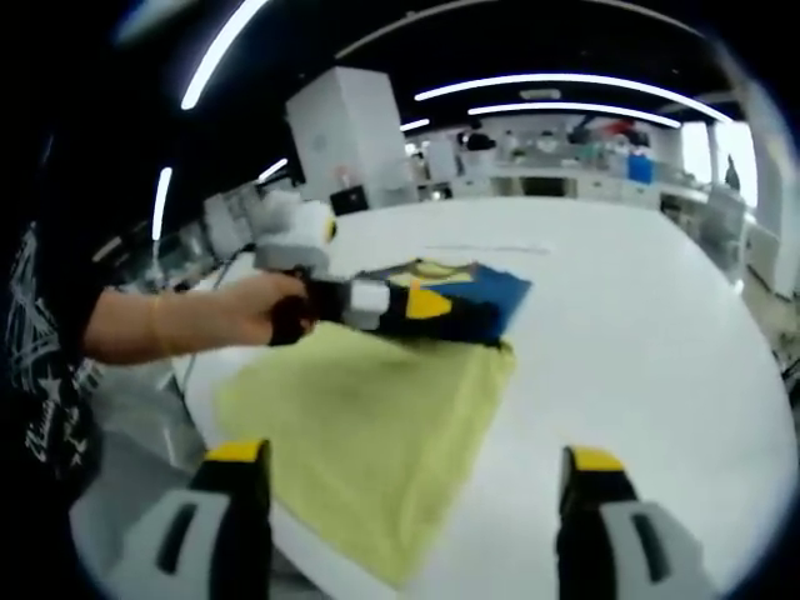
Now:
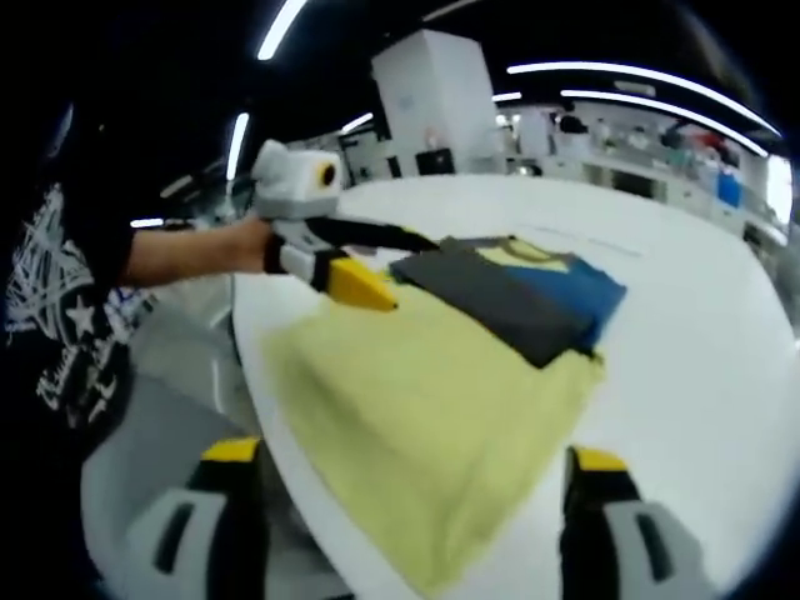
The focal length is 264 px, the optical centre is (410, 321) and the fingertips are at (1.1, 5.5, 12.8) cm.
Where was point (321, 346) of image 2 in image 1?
[263, 388]
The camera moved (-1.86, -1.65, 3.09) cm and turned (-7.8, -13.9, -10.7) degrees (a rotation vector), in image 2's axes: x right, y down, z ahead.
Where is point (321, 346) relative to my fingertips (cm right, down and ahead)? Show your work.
Same point in image 1: (263, 388)
Lens distortion: too large to triangulate
Estimated depth ≈ 32.2 cm
Right of the camera ≈ -11.2 cm
Down from the camera ≈ 3.2 cm
From the fingertips = (right, down, depth) - fingertips = (-11.2, 3.2, 32.2) - (1.1, 5.5, 12.8) = (-12.3, -2.3, 19.4) cm
Between the fingers? no
